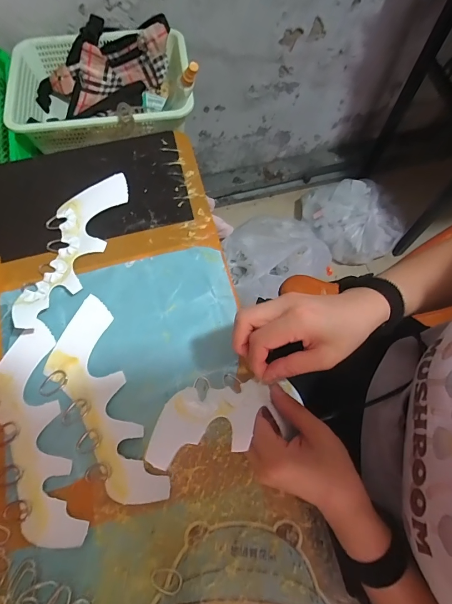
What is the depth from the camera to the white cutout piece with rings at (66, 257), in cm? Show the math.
Opposite edges: (102, 181), (32, 329)
Real size parallel to the image plane ~ 20.6 cm
Size in pixels = sqrt((102 - 32)**2 + (329 - 181)**2) = 164 px
Focal length ~ 330 px
Distance from the camera = focal length * real size / size in pixels = 330 * 20.6 / 164 = 41.5 cm
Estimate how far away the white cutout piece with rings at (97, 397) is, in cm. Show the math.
Opposite edges: (86, 298), (157, 502)
Real size parallel to the image plane ~ 23.0 cm
Size in pixels = sqrt((157 - 86)**2 + (502 - 298)**2) = 216 px
Distance from the camera = focal length * real size / size in pixels = 330 * 23.0 / 216 = 35.1 cm
